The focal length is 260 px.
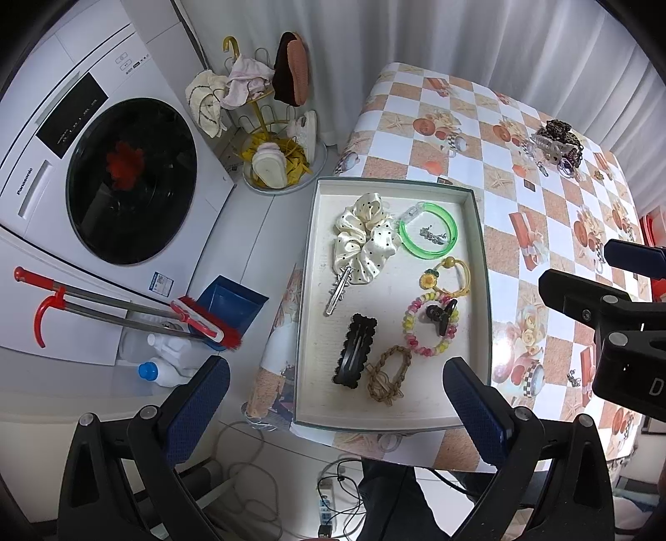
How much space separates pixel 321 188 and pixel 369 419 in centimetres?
28.9

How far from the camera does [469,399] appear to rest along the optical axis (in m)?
0.081

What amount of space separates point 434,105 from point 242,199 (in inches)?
34.35

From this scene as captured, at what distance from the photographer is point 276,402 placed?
0.274 metres

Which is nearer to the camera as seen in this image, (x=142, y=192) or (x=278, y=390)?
(x=278, y=390)

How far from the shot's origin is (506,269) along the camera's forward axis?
0.293 meters

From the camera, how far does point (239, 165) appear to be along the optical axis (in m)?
1.086

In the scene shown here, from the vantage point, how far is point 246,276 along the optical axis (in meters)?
0.929

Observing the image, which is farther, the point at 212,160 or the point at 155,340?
the point at 212,160

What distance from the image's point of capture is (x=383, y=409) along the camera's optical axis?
10.16 inches

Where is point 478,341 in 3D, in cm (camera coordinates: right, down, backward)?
(16.5, 6.7, -26.0)

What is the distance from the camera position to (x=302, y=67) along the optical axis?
1.849ft

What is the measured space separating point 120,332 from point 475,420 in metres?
0.902

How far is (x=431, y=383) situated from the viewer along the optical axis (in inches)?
10.27

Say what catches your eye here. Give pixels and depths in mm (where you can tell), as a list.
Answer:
- pastel beaded bracelet (429, 329)
- shallow grey-rimmed tray (479, 217)
- cream dotted scrunchie (366, 237): 294 mm
- yellow flower hair tie (450, 277)
- braided tie (387, 373)
- bottle (167, 371): 652 mm

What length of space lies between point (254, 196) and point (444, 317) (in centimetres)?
98.8

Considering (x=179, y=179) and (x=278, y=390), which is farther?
(x=179, y=179)

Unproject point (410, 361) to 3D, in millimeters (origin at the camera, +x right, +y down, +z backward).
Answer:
(81, 84, -263)
